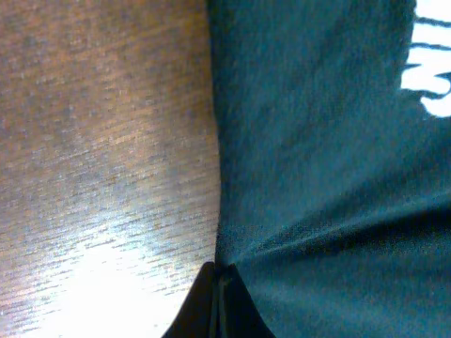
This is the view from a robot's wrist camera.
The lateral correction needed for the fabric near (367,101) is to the right.
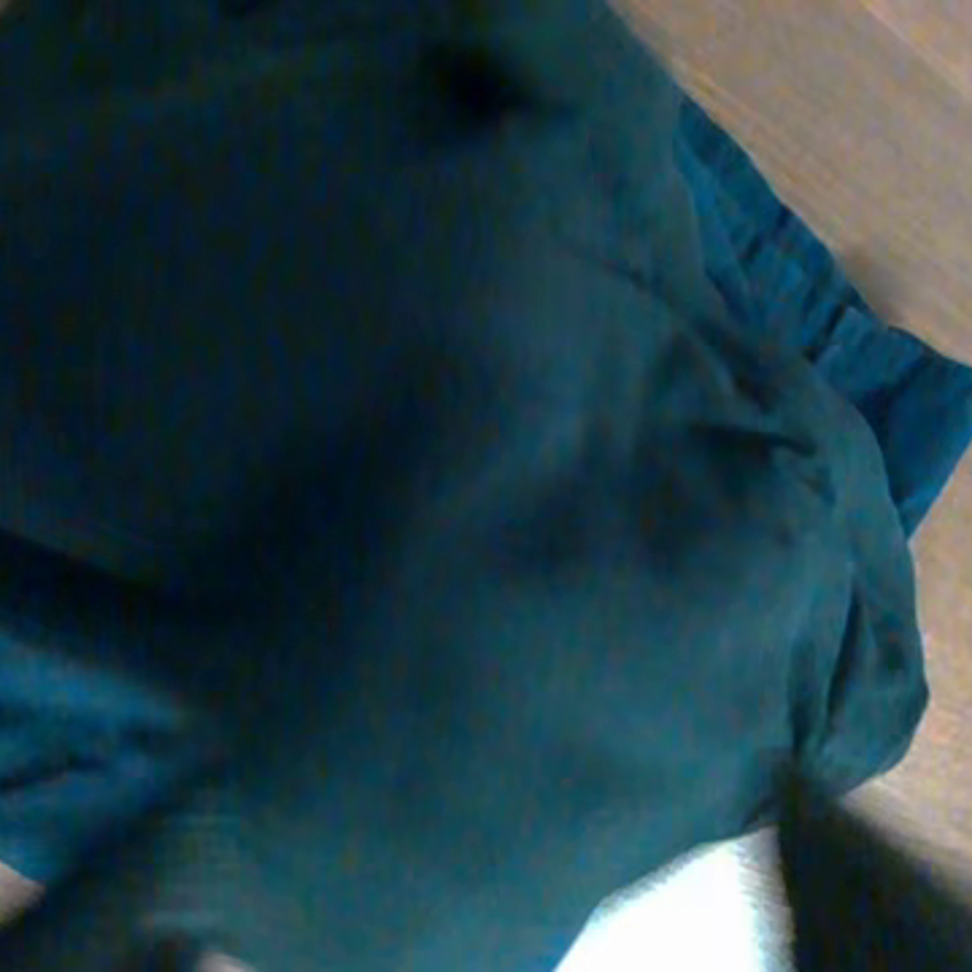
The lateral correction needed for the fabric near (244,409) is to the left.
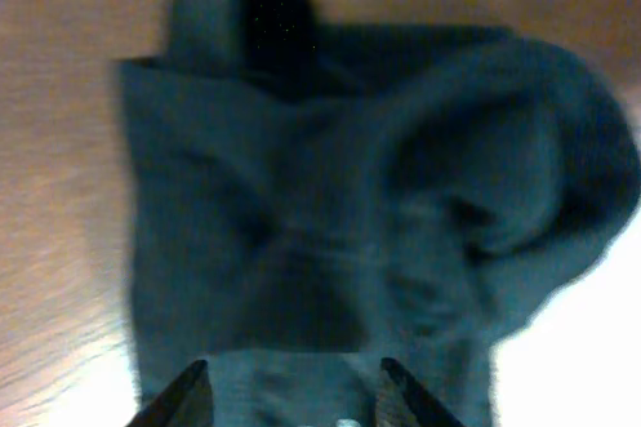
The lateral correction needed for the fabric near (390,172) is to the right.
